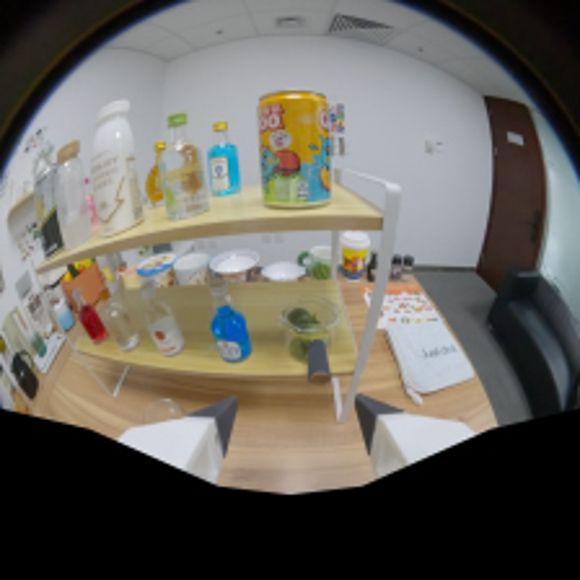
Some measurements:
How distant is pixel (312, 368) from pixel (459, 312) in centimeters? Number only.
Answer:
208.0
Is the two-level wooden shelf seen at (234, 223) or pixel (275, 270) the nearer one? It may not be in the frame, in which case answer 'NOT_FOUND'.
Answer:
two-level wooden shelf seen at (234, 223)
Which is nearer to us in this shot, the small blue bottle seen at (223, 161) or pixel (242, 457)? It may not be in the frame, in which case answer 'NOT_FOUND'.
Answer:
small blue bottle seen at (223, 161)
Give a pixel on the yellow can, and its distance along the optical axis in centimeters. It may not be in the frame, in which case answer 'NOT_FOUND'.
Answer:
(296, 146), 12.9 cm
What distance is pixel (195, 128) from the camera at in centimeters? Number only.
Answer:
144.5
